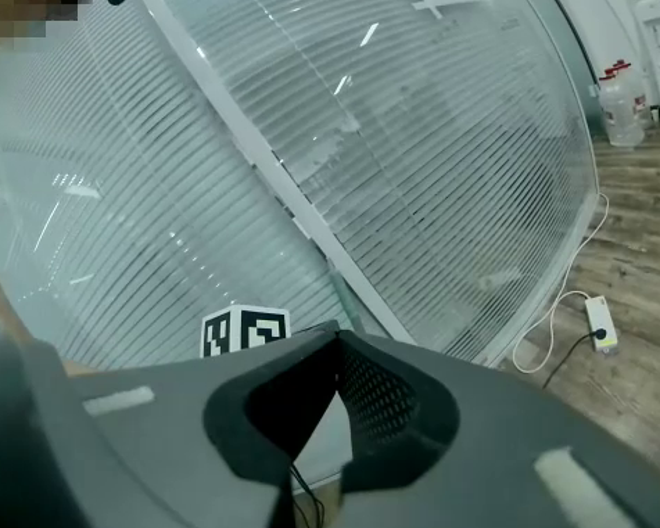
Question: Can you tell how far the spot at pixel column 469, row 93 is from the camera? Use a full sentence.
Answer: Along the camera's viewing axis, the spot at pixel column 469, row 93 is 33.8 centimetres out.

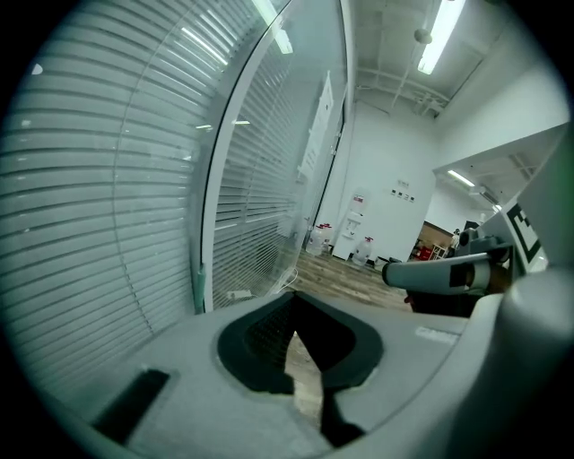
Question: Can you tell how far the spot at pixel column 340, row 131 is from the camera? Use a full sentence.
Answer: Along the camera's viewing axis, the spot at pixel column 340, row 131 is 202.5 centimetres out.

